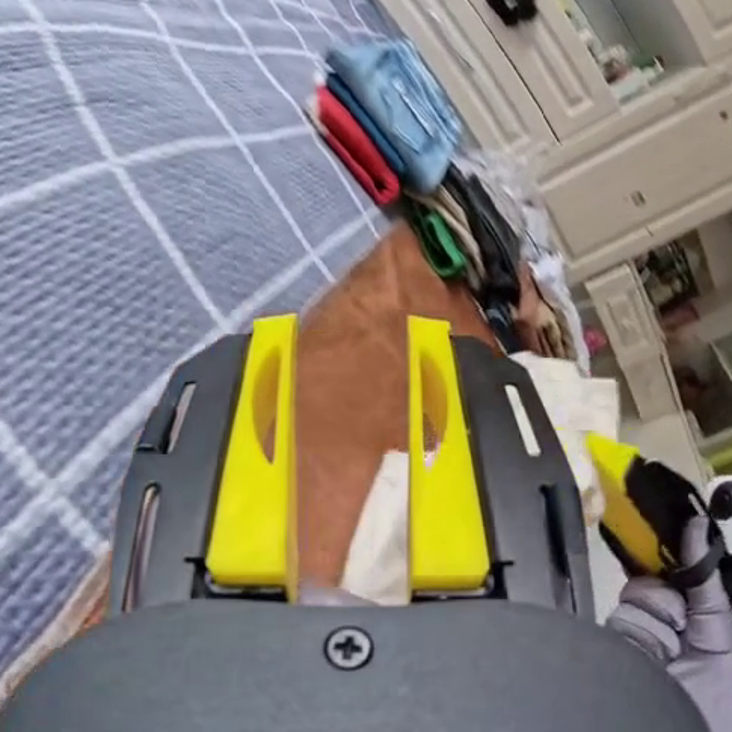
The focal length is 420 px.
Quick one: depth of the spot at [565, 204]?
~1902 mm

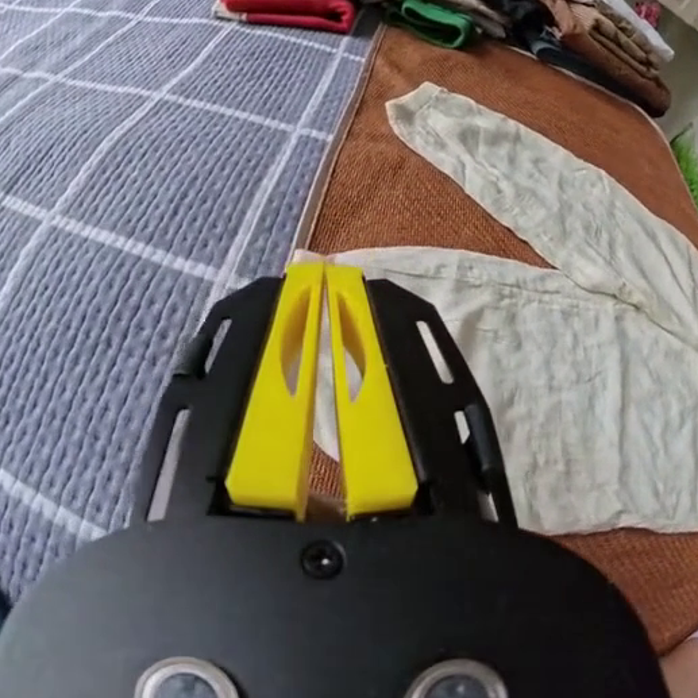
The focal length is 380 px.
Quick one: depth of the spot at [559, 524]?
~345 mm

